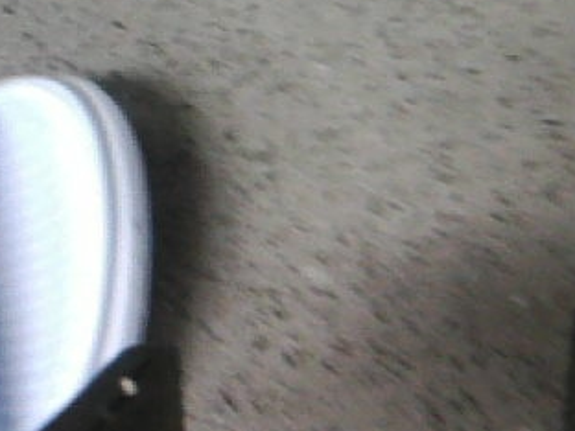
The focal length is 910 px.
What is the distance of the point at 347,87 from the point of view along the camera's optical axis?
213mm

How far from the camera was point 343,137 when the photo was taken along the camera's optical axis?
0.21m

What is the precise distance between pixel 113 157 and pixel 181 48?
46mm

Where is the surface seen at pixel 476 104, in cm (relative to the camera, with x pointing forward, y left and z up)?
(20.2, -4.3, 2.5)

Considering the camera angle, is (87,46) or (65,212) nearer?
(65,212)

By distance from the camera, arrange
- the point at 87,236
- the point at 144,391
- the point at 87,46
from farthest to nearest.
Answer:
the point at 87,46
the point at 87,236
the point at 144,391

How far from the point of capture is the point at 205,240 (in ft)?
0.71

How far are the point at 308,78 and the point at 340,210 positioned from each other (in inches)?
1.35

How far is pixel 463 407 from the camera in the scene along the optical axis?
189mm

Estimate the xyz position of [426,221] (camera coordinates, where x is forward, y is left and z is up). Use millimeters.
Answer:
(200, -31, -1)

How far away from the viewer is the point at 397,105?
208mm

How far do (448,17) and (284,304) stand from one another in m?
0.08

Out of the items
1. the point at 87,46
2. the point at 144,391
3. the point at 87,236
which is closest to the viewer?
the point at 144,391

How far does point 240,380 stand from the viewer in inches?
8.15

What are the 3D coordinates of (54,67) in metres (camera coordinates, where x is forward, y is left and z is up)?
(0.242, 0.061, 0.039)

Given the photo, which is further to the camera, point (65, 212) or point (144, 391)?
point (65, 212)

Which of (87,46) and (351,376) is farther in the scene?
(87,46)

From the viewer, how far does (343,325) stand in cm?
20.1

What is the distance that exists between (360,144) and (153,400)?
0.12m

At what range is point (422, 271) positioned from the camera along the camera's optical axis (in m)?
0.20

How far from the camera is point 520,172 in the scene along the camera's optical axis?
0.20 m

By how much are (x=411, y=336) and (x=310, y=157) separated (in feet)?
0.16

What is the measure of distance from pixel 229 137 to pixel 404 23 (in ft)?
0.17
